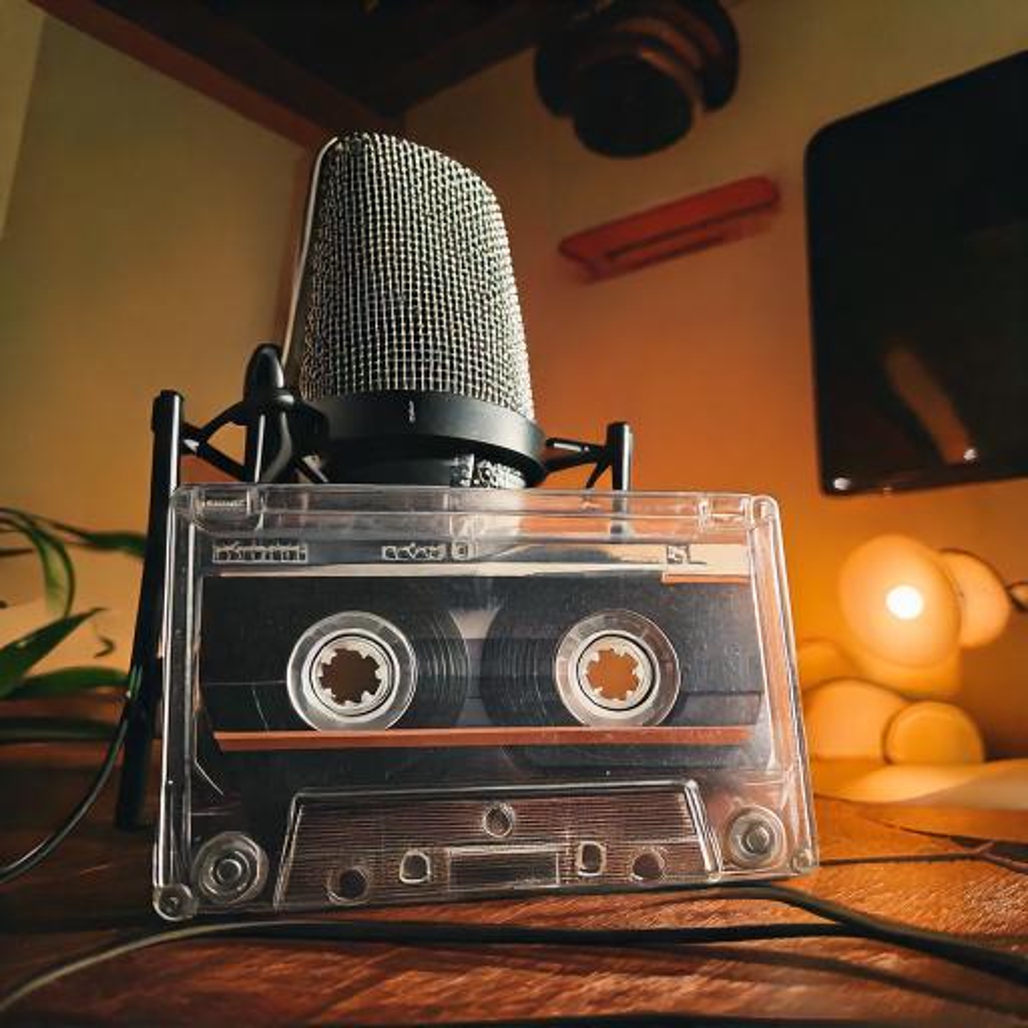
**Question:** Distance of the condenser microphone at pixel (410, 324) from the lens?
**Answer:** About 26.0 cm.

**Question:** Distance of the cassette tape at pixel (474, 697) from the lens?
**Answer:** About 24.5 cm.

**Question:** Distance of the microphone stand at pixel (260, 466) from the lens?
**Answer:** About 26.2 cm.

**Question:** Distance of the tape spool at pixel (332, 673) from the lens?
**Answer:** About 24.5 cm.

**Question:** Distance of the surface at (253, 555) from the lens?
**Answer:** About 24.4 cm.

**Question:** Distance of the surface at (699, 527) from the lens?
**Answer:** About 26.0 cm.

